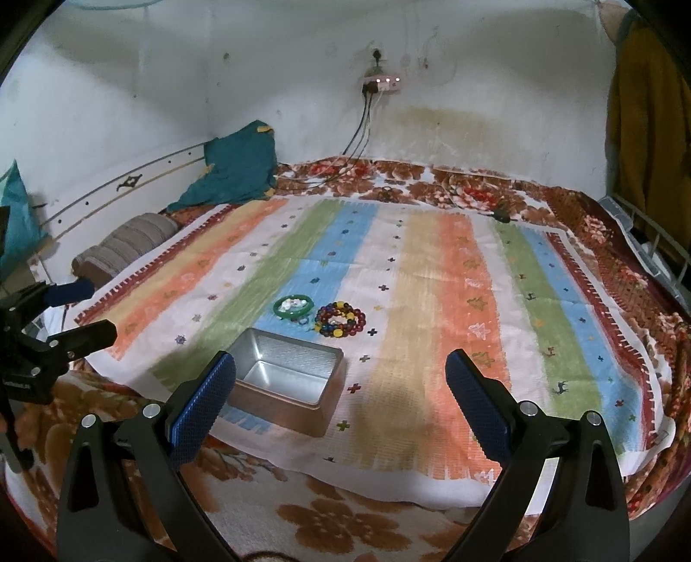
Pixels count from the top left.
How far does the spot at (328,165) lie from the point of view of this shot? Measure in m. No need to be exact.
Maybe 1.14 m.
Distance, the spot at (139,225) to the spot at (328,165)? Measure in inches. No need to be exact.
Roughly 33 in in a straight line.
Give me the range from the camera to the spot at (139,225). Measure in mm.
It's about 701 mm away.
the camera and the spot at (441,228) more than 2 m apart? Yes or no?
No.
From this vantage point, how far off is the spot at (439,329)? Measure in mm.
Looks like 426 mm.
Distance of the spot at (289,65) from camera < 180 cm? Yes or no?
Yes.
